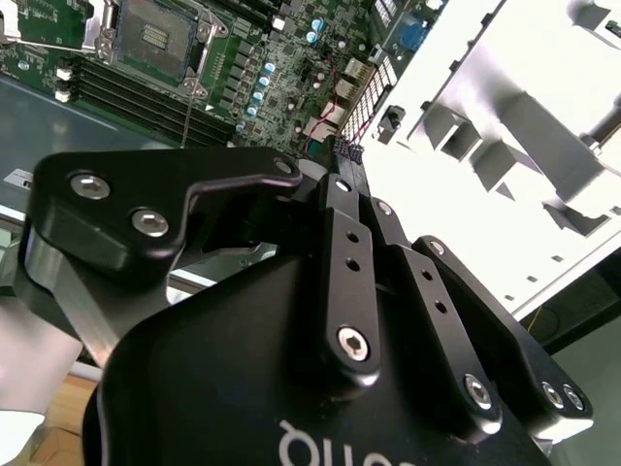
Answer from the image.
Query: From where the camera stands, is pixel (273, 133) or pixel (414, 15) closer?
Result: pixel (414, 15)
Query: Let me know the depth of pixel (196, 15).
Result: about 294 mm
Query: Identify whichever of pixel (204, 83) and pixel (548, 199) lies farther from the camera.
Result: pixel (548, 199)
Query: Which is further into the scene, pixel (431, 250) or pixel (563, 314)?
Result: pixel (563, 314)
Query: Pixel (431, 250) from pixel (273, 133), distance?
Result: about 261 mm
Query: What's the as-the-crow-flies distance from pixel (414, 15) to pixel (196, 15)?
Result: about 182 mm
